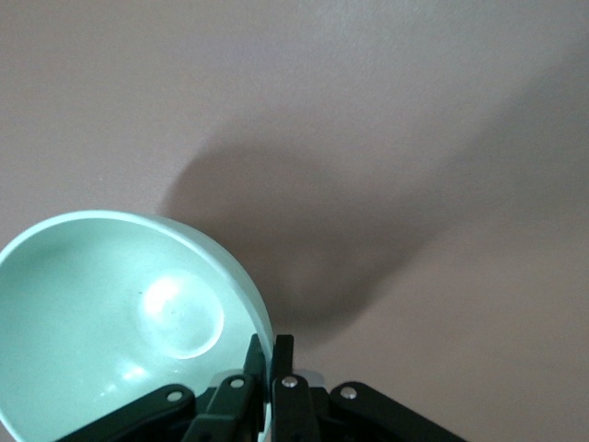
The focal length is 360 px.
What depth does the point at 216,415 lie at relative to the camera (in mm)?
94

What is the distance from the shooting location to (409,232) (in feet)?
0.661

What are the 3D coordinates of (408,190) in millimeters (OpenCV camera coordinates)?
(61, -18, 195)

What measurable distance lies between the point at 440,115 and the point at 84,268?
7.60 inches

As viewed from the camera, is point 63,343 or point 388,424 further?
point 63,343

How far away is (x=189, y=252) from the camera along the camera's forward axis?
0.176 metres

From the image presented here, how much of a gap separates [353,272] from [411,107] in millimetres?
97

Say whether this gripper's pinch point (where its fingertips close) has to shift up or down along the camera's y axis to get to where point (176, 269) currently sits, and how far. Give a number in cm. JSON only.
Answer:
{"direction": "up", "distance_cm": 3.5}

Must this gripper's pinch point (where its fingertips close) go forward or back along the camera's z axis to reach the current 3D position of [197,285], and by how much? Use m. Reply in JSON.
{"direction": "forward", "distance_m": 0.024}

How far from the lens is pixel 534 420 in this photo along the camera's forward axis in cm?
21.8

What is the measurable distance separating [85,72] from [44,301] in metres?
0.129

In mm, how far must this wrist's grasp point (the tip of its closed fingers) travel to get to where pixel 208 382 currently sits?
51

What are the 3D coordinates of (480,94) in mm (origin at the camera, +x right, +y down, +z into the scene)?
(93, -64, 178)

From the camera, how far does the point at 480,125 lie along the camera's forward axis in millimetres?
182

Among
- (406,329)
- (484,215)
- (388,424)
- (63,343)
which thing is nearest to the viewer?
(388,424)

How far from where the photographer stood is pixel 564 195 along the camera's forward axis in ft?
0.607

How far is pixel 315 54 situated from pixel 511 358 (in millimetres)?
208

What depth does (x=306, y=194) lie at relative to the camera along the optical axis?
20.4 cm

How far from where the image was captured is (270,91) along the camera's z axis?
0.628ft

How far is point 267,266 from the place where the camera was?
218mm

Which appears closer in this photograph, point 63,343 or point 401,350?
point 63,343

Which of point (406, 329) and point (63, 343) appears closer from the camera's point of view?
point (63, 343)

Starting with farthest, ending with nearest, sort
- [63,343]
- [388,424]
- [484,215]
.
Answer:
[484,215] → [63,343] → [388,424]

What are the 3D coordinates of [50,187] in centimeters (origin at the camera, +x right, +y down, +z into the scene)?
(-15.5, -2.2, 22.2)

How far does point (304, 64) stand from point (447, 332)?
0.175 m

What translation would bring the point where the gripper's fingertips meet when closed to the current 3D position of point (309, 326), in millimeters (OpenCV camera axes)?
(19, 6, 61)

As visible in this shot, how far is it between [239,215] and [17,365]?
126 millimetres
